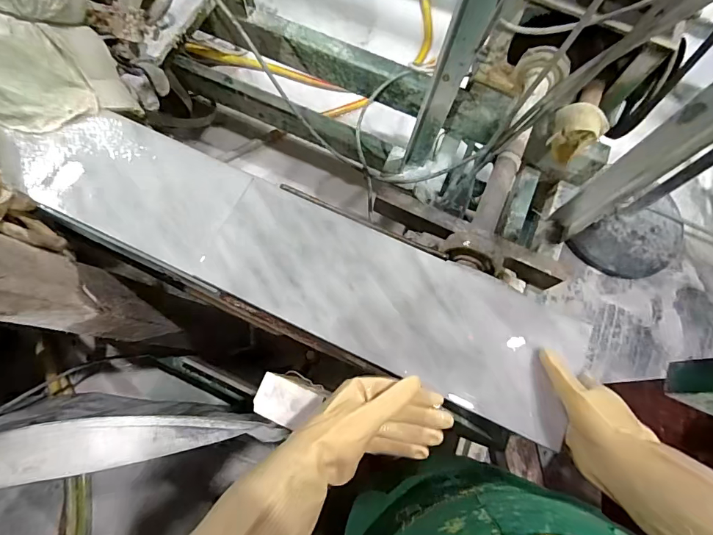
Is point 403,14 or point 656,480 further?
point 403,14

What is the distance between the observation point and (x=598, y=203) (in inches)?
32.72

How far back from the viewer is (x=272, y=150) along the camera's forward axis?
1.376 m

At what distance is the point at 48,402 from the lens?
920 mm

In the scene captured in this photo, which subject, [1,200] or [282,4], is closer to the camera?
[1,200]

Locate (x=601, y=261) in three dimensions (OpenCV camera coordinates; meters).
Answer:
(0.771, -0.018, 1.354)

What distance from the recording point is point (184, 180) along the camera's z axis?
21.03 inches

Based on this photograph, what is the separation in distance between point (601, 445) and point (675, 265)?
128.3 centimetres

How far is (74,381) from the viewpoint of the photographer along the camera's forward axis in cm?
105.9

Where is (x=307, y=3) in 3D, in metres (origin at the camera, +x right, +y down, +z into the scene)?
(-0.194, -1.019, 1.601)

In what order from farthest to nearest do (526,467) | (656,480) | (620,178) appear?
(526,467), (620,178), (656,480)

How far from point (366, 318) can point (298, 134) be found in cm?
100.0

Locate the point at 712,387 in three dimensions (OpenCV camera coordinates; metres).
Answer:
(0.573, 0.194, 0.698)

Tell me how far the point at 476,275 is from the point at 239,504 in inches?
13.71

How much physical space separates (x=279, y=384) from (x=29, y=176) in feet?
1.365

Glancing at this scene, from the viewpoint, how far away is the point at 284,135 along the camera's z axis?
53.19 inches

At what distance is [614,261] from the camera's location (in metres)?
1.345

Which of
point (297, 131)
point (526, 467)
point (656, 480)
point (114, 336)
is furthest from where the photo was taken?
point (297, 131)

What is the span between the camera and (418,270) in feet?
1.663

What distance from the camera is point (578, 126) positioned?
0.762 meters

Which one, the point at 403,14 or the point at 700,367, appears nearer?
the point at 700,367

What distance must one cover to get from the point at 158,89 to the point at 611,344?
4.479 ft

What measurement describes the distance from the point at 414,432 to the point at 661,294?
1.306 metres
